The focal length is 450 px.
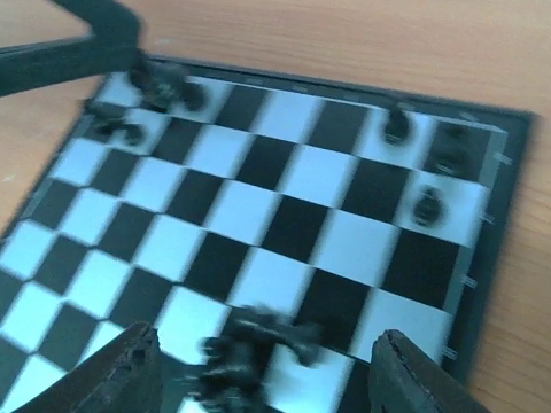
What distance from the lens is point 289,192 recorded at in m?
0.239

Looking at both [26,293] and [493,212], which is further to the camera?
[26,293]

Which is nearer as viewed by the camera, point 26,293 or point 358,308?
point 358,308

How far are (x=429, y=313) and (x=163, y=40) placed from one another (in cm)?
27.9

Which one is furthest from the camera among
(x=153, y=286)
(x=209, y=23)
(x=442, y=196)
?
(x=209, y=23)

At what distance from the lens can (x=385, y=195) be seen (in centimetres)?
22.3

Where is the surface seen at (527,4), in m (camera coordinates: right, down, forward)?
(0.151, -0.122, 0.267)

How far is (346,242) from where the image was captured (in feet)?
0.717

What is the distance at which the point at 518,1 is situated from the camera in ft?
0.886

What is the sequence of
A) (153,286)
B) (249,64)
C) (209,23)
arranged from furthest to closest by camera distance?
1. (209,23)
2. (249,64)
3. (153,286)

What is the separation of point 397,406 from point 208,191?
0.190 m

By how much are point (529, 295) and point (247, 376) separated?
0.129 metres

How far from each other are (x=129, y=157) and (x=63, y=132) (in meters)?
0.089

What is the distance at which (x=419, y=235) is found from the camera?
8.28 inches

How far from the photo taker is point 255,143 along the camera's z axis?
25.8 centimetres

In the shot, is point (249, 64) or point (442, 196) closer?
point (442, 196)

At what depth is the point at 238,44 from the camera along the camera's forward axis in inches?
12.68

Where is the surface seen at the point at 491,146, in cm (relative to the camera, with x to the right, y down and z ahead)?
(10.5, -2.9, 21.9)

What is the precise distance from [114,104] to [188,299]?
0.517ft

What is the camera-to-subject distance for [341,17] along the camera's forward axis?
12.00 inches

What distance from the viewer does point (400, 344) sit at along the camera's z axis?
8.3 centimetres

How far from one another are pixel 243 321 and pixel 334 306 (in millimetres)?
42

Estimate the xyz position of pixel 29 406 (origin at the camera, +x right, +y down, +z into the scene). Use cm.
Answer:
(-3.2, 2.6, 5.8)
